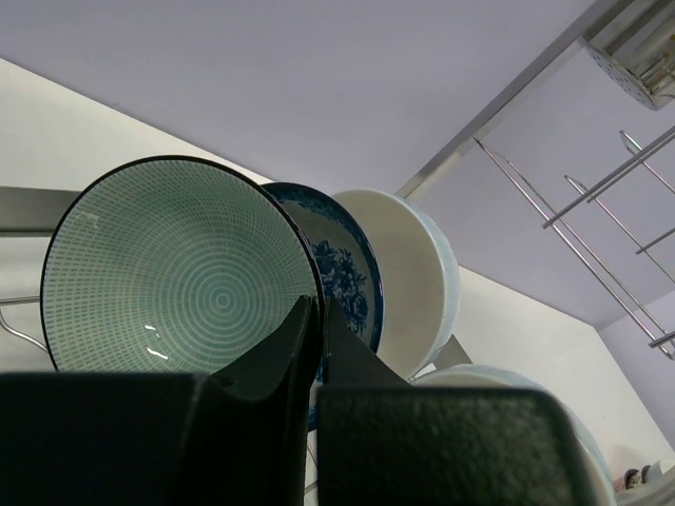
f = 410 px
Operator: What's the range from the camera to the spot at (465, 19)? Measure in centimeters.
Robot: Around 34.0 centimeters
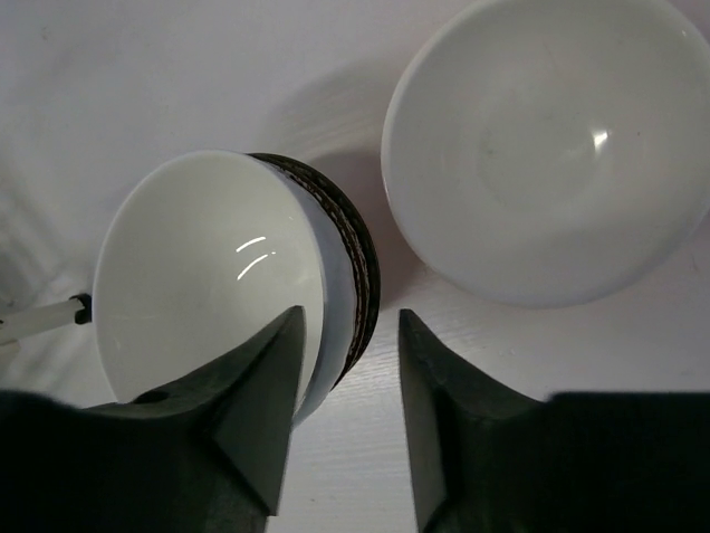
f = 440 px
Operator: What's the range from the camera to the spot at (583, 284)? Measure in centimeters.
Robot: Around 16.3 centimeters
